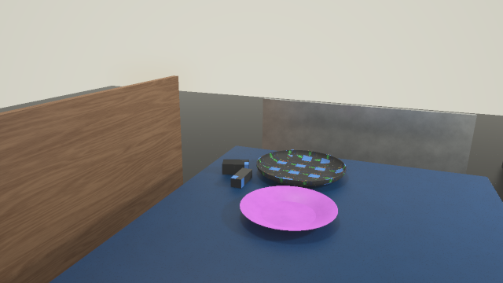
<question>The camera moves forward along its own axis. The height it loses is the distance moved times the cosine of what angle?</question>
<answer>73°</answer>
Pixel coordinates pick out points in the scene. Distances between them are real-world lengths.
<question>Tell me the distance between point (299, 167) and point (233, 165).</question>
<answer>8.3 inches</answer>
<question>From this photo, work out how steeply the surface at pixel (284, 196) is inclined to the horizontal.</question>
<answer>23°</answer>
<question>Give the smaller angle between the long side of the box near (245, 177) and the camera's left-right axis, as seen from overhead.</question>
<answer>69°</answer>
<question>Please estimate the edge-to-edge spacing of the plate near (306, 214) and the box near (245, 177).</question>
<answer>2.8 inches</answer>
